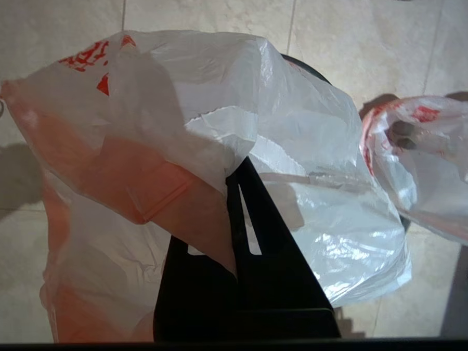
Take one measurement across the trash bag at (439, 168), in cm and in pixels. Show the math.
Physical size ~ 22.3 cm
Endpoints: (439, 97), (439, 234)
Size in the image = 234 - 97 = 137 px
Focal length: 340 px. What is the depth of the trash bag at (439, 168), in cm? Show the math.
Depth = focal length * physical size / size in the image = 340 * 22.3 / 137 = 55.3 cm
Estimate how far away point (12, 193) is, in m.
0.609
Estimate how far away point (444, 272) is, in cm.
77.2
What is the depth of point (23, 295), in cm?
64.6
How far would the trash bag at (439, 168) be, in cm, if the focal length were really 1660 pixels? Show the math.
Depth = focal length * physical size / size in the image = 1660 * 22.3 / 137 = 270.2 cm
